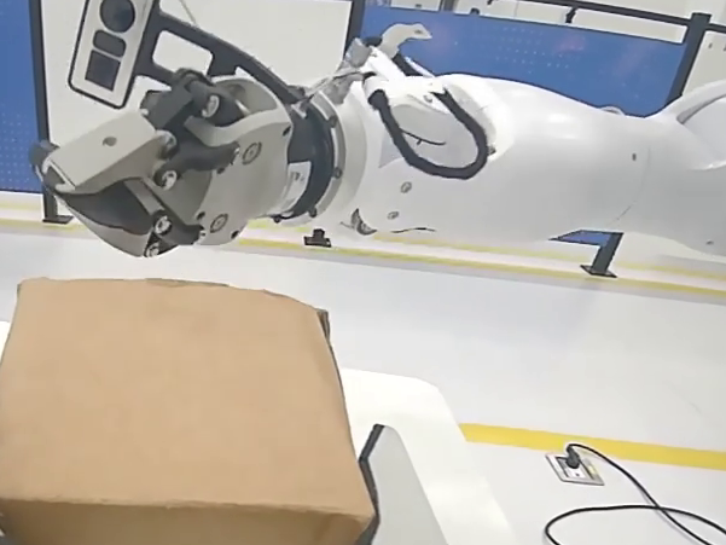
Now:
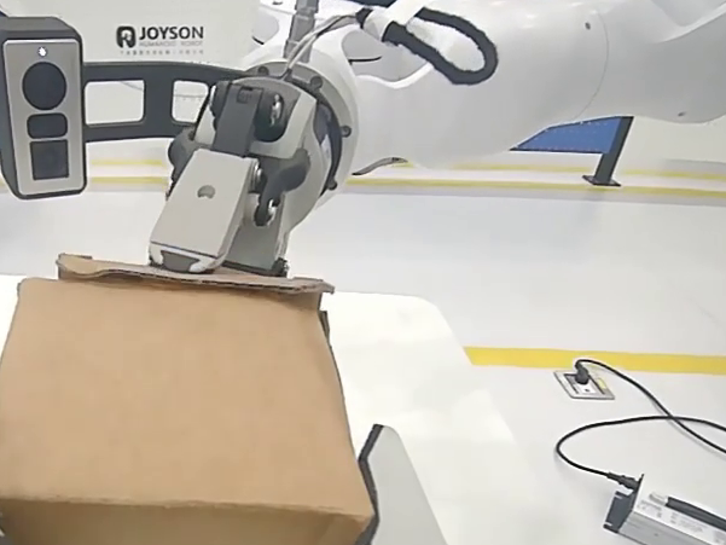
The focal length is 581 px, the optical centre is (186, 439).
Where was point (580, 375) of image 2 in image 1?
[571, 459]
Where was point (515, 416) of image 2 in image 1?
[505, 495]
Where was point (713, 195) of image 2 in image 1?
[705, 292]
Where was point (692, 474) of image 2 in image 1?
out of view
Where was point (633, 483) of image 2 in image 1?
out of view
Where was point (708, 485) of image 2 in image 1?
out of view
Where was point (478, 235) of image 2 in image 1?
[478, 314]
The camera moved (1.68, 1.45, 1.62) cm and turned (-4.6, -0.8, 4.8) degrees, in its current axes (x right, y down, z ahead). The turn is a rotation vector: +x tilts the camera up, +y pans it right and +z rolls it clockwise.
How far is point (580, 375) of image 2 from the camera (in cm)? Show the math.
Same point in image 1: (571, 459)
Lens distortion: too large to triangulate
Depth by eye ≈ 159.1 cm
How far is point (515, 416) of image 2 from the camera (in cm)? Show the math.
Same point in image 1: (505, 495)
Lens distortion: small
With the camera's turn undone = (505, 495) rotated by (4.6, 0.8, -4.8) degrees = (516, 421)
Parallax in y = 421 - 416 = 5 px, too small to triangulate
Depth by eye ≈ 147.2 cm
